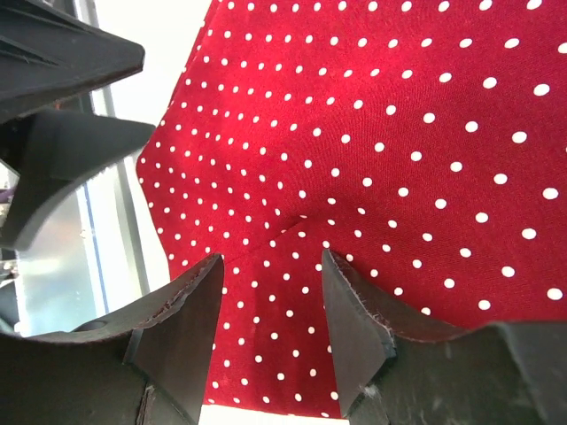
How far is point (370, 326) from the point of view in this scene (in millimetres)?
71

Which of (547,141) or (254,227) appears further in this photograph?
(254,227)

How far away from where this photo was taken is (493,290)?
0.325 feet

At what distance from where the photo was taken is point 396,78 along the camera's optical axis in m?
0.11

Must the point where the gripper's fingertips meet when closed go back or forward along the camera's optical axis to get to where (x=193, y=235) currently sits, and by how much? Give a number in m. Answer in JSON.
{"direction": "forward", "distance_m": 0.032}

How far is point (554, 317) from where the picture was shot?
0.09 meters

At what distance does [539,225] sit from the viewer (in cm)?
9.2

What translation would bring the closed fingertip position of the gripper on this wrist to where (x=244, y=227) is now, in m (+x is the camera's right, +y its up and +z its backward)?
(-0.013, 0.013, -0.011)

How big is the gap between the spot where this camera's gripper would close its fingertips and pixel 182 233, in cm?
6.3

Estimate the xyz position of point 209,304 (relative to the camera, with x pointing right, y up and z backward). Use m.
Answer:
(-0.026, -0.030, -0.119)

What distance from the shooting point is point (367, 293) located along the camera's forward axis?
0.314 feet

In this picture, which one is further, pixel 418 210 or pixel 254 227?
pixel 254 227

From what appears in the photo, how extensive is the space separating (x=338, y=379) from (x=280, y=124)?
0.315ft

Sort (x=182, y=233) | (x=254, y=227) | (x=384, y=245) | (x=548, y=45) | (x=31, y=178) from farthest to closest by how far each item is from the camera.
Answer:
(x=31, y=178), (x=182, y=233), (x=254, y=227), (x=384, y=245), (x=548, y=45)

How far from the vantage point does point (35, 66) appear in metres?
0.15

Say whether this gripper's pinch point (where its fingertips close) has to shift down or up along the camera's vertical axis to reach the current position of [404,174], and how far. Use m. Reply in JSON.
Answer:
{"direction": "up", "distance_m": 0.032}

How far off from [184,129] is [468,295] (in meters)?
0.14

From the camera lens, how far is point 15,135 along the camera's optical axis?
0.23m

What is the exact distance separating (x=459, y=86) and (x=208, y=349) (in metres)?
0.11

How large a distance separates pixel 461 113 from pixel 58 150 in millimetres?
242

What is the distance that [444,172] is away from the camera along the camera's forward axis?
105 millimetres

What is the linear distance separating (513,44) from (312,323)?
0.11m

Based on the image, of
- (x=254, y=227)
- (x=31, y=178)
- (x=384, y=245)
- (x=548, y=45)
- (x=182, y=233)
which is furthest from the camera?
(x=31, y=178)

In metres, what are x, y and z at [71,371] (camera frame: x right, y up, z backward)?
(-0.030, -0.022, -0.048)

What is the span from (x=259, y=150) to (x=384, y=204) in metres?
0.06

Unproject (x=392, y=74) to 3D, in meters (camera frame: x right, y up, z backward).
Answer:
(0.035, 0.046, -0.114)
